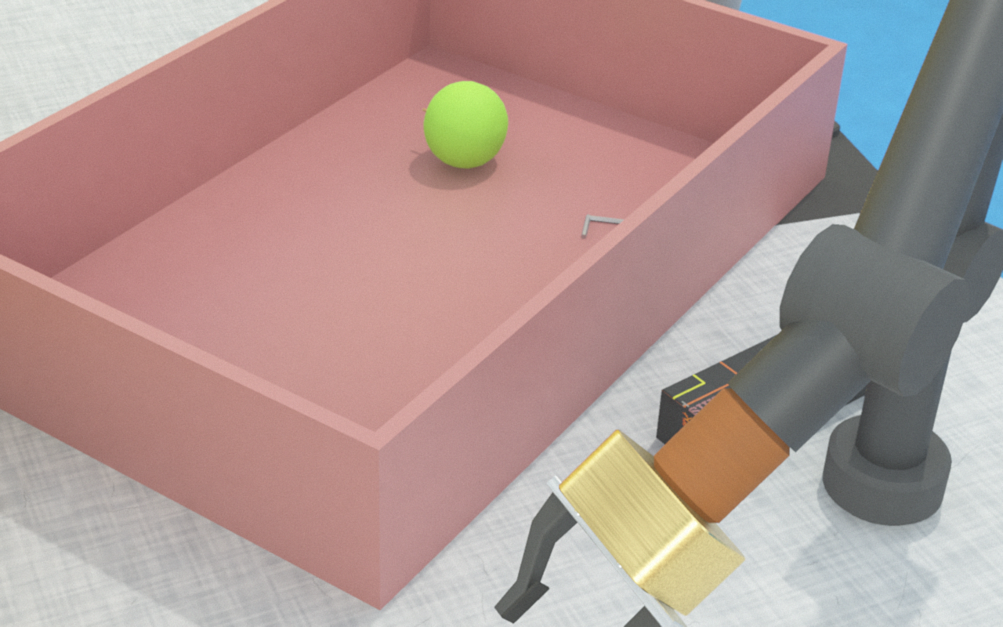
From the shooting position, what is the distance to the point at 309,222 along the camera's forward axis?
4.240 ft

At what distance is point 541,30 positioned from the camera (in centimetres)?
146.1

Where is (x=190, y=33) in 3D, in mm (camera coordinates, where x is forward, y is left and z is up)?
(1550, 284, 256)

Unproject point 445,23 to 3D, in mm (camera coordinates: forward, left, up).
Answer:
(1518, 50, 260)

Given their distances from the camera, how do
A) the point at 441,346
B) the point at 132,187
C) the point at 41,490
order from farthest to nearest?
the point at 132,187, the point at 441,346, the point at 41,490

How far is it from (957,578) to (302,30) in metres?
0.684

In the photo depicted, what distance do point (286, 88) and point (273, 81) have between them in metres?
0.020

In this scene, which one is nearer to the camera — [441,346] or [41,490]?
[41,490]

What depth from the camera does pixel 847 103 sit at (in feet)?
9.565

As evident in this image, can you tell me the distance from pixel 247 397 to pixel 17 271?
18.4cm

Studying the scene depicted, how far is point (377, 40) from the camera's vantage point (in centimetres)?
146.7

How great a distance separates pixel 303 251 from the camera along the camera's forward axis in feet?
4.133

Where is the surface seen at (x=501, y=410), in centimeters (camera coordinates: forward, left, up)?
(101.2, 0.0, -5.8)

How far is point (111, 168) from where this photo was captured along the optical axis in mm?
1234

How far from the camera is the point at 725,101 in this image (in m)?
1.388

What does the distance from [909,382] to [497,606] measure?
8.45 inches

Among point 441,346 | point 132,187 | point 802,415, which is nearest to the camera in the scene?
point 802,415

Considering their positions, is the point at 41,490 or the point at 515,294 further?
the point at 515,294

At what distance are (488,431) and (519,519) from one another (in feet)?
0.215

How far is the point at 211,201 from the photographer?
4.307ft

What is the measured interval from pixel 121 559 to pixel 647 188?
0.549 meters

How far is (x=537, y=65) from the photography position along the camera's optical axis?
1.482 metres

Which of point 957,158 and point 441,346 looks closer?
point 957,158
